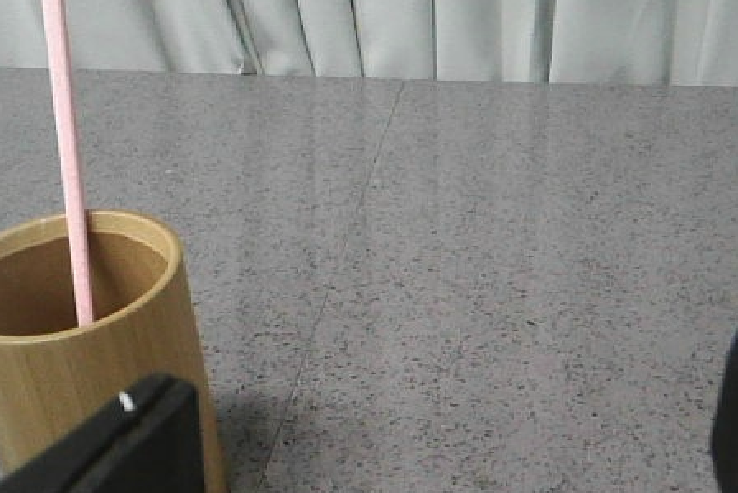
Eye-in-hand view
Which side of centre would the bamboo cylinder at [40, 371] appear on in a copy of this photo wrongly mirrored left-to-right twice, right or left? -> Left.
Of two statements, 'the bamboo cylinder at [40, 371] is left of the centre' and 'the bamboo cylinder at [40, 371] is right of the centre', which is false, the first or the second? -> The second.
